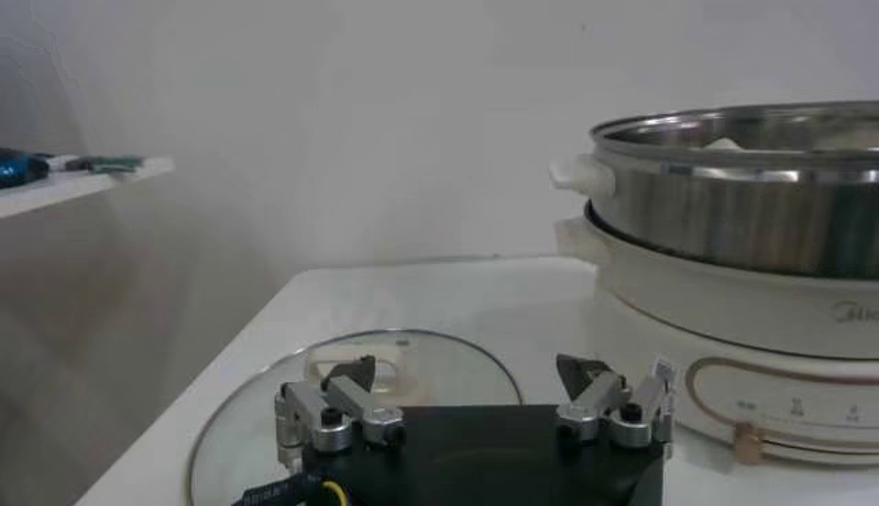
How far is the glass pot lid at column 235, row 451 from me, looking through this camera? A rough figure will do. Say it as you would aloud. Thirty-seven centimetres
